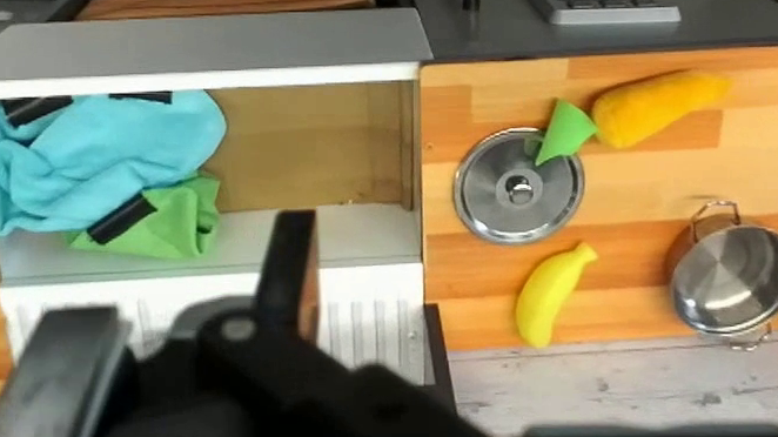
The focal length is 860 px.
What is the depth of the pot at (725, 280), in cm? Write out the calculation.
Physical span ≈ 10.2 cm
Opposite edges: (696, 330), (757, 225)
Span in pixels = √((757 − 696)² + (330 − 225)²) = 121 px
Distance from the camera = focal length × physical span / span in pixels = 860 × 10.2 / 121 = 72.5 cm
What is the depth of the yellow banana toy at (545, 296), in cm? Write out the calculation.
Physical span ≈ 9.0 cm
Opposite edges: (521, 340), (574, 247)
Span in pixels = √((574 − 521)² + (340 − 247)²) = 107 px
Distance from the camera = focal length × physical span / span in pixels = 860 × 9.0 / 107 = 72.3 cm
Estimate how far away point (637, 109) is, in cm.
63.2
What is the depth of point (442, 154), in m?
0.655
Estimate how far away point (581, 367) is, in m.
0.710
